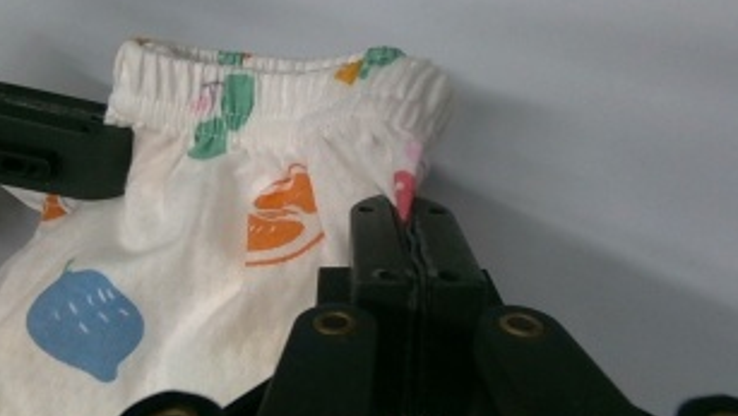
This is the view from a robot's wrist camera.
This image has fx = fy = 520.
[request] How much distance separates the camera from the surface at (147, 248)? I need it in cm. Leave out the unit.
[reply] 11.7
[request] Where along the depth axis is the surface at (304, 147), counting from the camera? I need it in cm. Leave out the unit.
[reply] 11.4
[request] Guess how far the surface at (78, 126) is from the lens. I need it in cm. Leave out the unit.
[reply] 13.5
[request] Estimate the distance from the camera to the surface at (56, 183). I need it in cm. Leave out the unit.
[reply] 13.8
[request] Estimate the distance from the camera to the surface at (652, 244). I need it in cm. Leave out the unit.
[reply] 11.4
